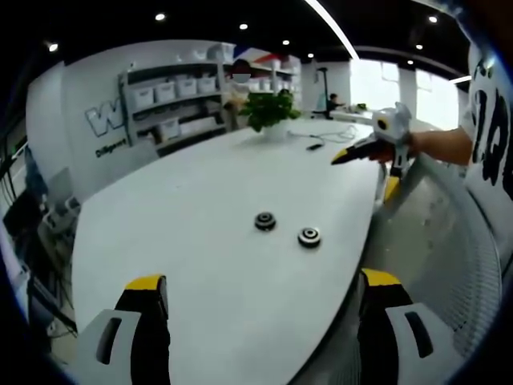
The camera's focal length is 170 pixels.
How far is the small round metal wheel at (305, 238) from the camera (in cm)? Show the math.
Actual span ≈ 4.1 cm
Edge pixels: (297, 238), (320, 238)
Span in the image = 320 - 297 = 23 px
Distance from the camera = focal length × actual span / span in the image = 170 × 4.1 / 23 = 30.3 cm
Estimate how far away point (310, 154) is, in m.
0.711
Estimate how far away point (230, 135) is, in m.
1.322
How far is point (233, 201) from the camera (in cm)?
44.4
